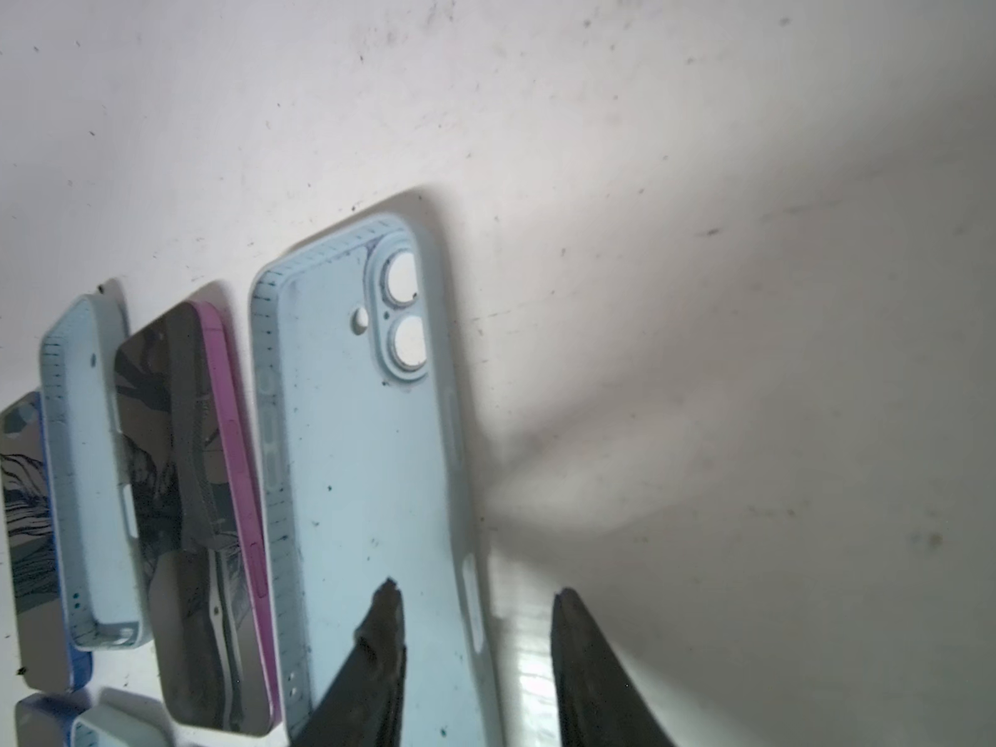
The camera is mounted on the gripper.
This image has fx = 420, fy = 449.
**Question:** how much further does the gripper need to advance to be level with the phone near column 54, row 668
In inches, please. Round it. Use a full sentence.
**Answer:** Along the tool axis, the phone near column 54, row 668 sits beyond the tool tip by 3 inches.

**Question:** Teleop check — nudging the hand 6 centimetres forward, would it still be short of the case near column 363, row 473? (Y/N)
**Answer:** N

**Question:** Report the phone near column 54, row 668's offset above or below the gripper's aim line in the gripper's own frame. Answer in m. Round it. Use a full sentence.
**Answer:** For the arm to point straight at the phone near column 54, row 668, its up/down shift in the tool frame is 0.14 metres down.

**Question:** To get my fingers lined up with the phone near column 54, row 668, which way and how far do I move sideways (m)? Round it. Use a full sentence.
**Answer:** Centering the tool tip on the phone near column 54, row 668 calls for a sideways translation of 0.22 metres to the left.

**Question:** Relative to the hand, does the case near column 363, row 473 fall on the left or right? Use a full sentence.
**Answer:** With the gripper as reference, the case near column 363, row 473 sits to the left.

